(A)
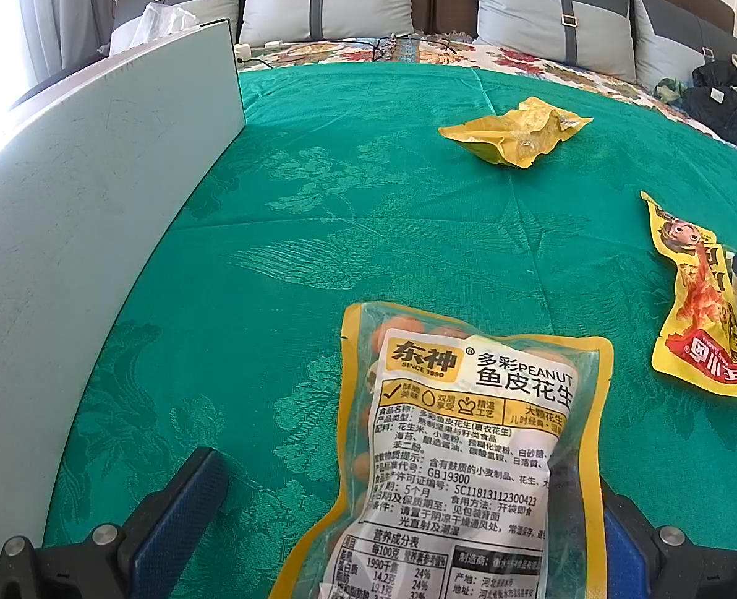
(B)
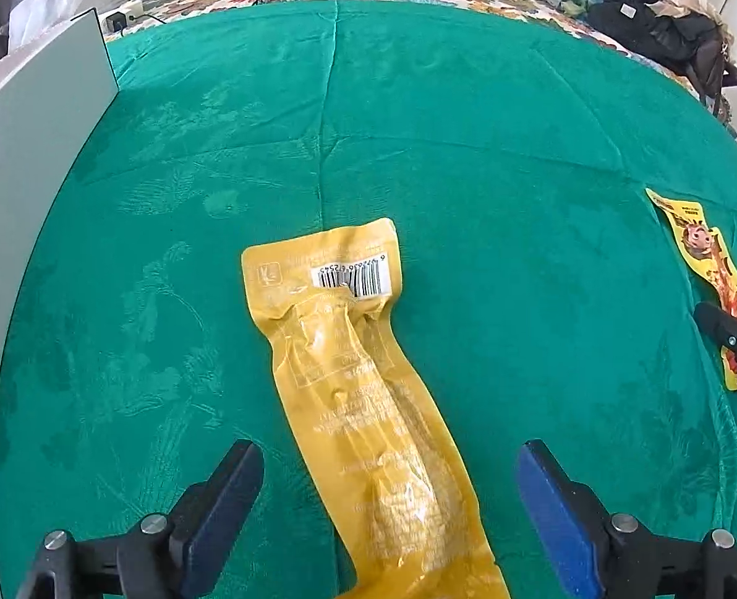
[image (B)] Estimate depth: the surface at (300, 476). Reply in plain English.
Its depth is about 0.126 m.
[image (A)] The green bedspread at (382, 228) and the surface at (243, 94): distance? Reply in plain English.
Somewhere around 0.308 m.
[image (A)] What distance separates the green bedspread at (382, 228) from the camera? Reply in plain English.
0.184 m.
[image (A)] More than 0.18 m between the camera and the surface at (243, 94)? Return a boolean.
true
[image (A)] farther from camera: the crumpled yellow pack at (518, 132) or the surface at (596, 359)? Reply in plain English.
The crumpled yellow pack at (518, 132) is further away.
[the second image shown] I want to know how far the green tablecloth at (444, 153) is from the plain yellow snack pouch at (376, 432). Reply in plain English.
Straight line: 0.177 m.
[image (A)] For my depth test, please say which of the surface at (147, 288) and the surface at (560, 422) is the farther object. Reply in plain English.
the surface at (147, 288)
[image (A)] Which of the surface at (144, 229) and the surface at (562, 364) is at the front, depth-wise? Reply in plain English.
The surface at (562, 364), it seems.
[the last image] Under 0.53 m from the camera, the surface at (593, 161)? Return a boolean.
true
